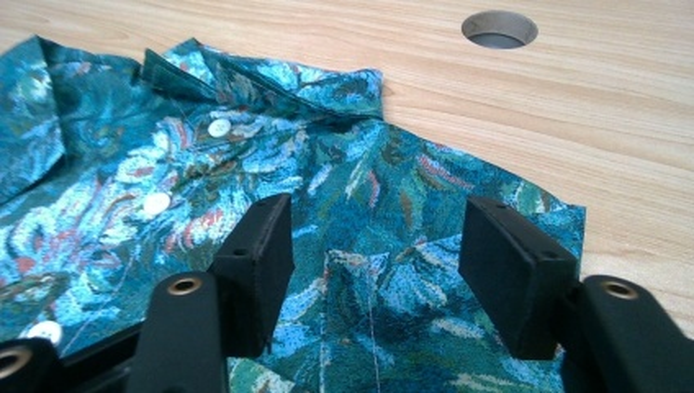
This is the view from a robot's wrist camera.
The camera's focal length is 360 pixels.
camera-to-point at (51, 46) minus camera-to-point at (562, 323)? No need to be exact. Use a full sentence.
Behind the point at (562, 323), at a greater camera distance, sits the point at (51, 46), by 181 millimeters.

